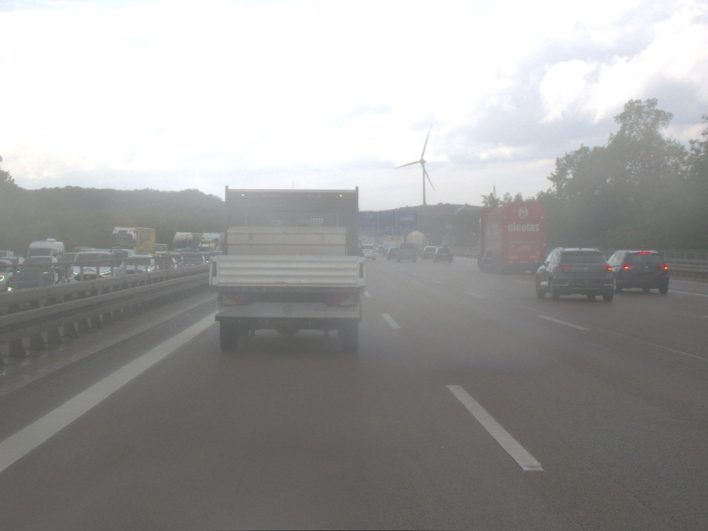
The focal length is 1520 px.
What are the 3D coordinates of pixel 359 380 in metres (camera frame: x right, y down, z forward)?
(0.06, 1.31, 17.37)

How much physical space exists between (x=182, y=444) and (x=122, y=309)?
1340 cm

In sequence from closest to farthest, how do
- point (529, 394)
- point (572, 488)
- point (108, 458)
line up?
point (572, 488), point (108, 458), point (529, 394)

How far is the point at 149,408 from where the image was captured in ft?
46.3

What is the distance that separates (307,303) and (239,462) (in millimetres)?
10971

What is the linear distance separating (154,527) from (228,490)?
121 centimetres

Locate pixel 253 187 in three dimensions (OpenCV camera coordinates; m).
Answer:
(-1.41, -1.09, 21.38)

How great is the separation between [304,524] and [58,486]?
84.0 inches

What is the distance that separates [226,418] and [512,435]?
257 cm

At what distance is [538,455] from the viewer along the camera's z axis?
11.2m

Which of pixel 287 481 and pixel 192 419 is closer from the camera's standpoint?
pixel 287 481

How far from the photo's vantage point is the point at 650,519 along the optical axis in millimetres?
8617

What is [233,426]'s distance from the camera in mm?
12794

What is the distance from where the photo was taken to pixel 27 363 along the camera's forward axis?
59.0ft

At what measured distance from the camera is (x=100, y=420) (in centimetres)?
1324

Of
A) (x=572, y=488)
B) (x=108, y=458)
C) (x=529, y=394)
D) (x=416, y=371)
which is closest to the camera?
(x=572, y=488)

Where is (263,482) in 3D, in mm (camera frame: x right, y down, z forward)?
(-576, 1379, 9705)

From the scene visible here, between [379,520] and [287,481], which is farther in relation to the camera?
[287,481]

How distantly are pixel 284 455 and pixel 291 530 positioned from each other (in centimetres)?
309

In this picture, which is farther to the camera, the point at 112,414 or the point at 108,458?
the point at 112,414

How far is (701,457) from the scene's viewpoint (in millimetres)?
11175

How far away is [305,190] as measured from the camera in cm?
2143

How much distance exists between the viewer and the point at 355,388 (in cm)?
1623
